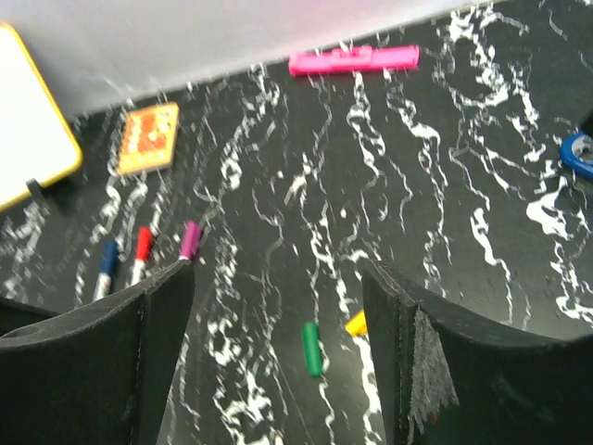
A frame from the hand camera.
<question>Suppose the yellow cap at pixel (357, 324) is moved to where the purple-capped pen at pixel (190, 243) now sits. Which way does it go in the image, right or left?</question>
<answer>Left.</answer>
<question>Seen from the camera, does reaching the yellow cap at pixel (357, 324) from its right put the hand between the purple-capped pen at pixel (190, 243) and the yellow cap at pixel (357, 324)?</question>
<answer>No.</answer>
